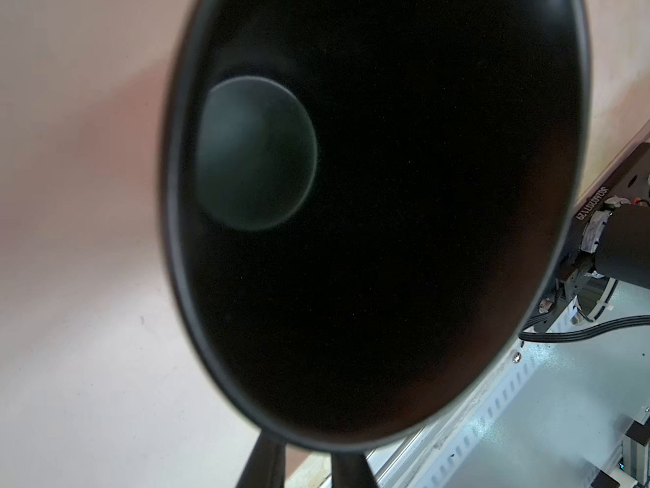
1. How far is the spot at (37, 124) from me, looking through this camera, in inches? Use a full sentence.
Measured from the camera, the spot at (37, 124) is 3.9 inches away.
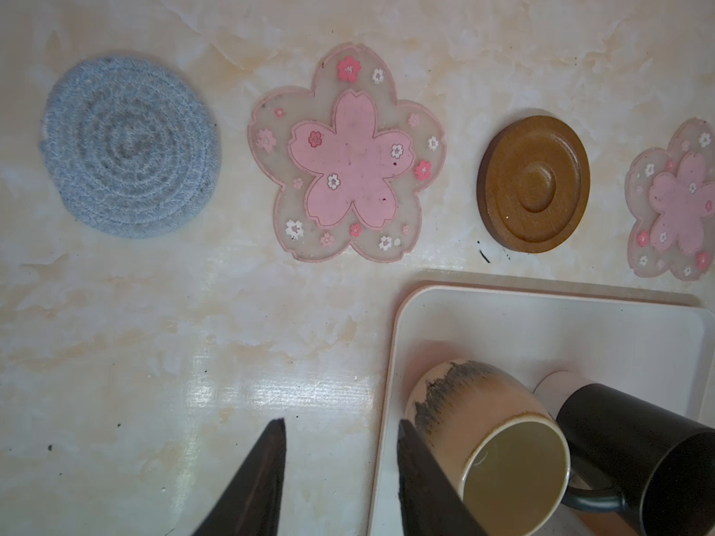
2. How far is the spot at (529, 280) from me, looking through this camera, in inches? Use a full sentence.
Measured from the camera, the spot at (529, 280) is 11.6 inches away.
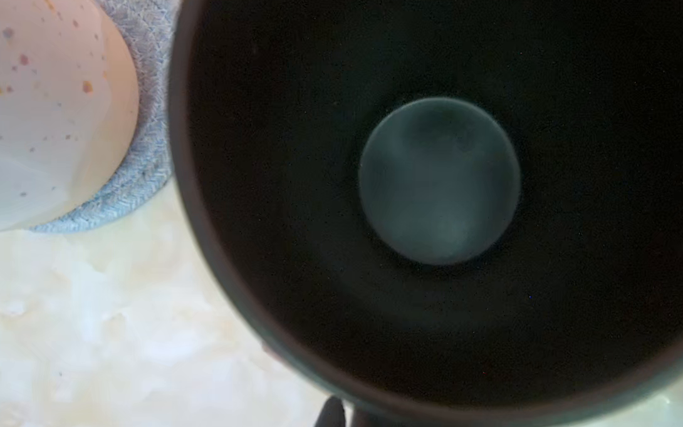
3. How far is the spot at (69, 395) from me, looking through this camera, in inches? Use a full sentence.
Measured from the camera, the spot at (69, 395) is 6.5 inches away.
